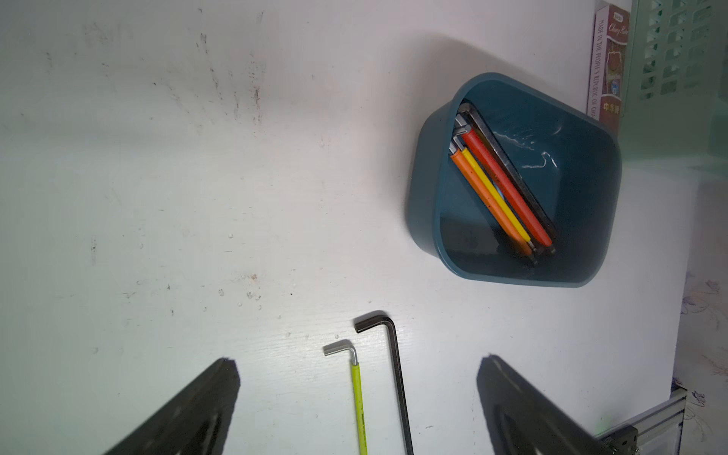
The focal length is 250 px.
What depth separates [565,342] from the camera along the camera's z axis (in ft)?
1.27

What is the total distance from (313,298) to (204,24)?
225mm

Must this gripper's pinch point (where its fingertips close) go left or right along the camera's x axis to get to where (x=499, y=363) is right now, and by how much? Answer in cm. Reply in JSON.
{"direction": "right", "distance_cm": 4.8}

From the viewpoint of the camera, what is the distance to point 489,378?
0.09m

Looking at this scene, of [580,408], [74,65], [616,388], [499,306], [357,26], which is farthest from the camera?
[616,388]

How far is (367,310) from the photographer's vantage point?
0.26m

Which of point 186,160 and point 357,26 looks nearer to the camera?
point 186,160

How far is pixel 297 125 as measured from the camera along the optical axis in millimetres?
222

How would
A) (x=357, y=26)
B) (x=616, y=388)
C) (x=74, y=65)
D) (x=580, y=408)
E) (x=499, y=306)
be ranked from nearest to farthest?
(x=74, y=65)
(x=357, y=26)
(x=499, y=306)
(x=580, y=408)
(x=616, y=388)

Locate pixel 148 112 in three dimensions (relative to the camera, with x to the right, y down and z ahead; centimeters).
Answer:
(-15.4, -7.6, 18.5)

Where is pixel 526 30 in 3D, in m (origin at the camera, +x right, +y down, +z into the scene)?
(0.199, -0.218, 0.304)

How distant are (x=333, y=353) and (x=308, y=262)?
0.300 ft

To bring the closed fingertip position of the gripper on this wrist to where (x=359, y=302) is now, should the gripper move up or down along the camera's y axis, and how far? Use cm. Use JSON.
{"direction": "down", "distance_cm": 2.4}

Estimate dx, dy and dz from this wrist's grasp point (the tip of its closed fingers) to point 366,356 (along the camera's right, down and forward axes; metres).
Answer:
(0.007, 0.079, 0.172)

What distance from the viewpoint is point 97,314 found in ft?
0.61

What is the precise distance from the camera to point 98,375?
0.19 metres

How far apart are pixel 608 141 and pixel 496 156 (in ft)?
0.39

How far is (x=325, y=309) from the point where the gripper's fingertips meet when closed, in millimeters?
157

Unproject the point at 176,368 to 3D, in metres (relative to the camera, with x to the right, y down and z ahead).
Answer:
(-0.149, 0.110, 0.206)

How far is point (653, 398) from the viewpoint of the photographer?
0.51 meters

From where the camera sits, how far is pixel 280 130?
21.8 centimetres

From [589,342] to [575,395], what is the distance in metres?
0.08

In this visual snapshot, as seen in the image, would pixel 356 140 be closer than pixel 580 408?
Yes

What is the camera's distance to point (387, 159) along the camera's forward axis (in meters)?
0.26

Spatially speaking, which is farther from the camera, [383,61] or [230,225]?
[383,61]

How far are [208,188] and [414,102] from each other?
0.677 feet

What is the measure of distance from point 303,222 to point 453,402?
0.28m
